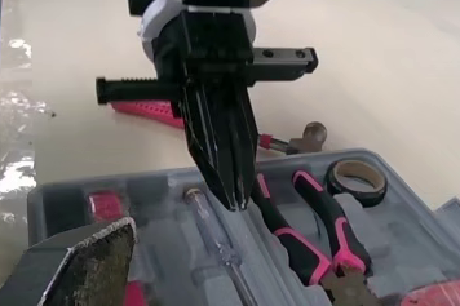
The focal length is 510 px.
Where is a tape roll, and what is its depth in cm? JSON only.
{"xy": [355, 177], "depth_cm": 35.0}
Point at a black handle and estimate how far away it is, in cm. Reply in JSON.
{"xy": [350, 255], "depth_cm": 28.7}
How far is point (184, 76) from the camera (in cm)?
25.9
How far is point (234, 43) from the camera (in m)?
0.253
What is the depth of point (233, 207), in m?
0.246
